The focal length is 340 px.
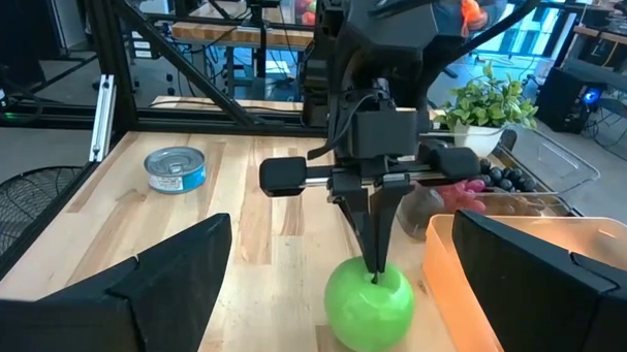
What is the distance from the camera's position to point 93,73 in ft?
10.690

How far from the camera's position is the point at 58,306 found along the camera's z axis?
4.5cm

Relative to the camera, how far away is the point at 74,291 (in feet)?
0.198

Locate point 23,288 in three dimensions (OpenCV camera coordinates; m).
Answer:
(-0.292, 0.113, 0.340)

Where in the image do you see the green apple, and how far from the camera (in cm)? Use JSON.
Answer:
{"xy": [369, 304], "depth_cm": 28.4}

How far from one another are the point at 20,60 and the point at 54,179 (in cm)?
258.3

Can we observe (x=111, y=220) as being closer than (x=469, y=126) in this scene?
Yes

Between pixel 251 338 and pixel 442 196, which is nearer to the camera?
pixel 251 338

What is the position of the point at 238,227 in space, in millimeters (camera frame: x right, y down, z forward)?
(-98, 67, 442)

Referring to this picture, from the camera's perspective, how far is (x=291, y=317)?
0.338 metres

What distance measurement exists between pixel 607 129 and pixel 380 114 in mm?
3847

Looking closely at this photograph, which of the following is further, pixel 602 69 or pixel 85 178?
pixel 602 69

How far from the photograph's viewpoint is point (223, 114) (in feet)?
2.272

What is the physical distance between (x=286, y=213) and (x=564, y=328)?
1.376ft

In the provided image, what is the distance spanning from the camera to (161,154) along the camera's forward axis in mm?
515

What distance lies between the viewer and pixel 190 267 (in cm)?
7.9

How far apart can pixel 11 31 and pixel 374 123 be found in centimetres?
360.3

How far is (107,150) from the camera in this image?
0.564 meters
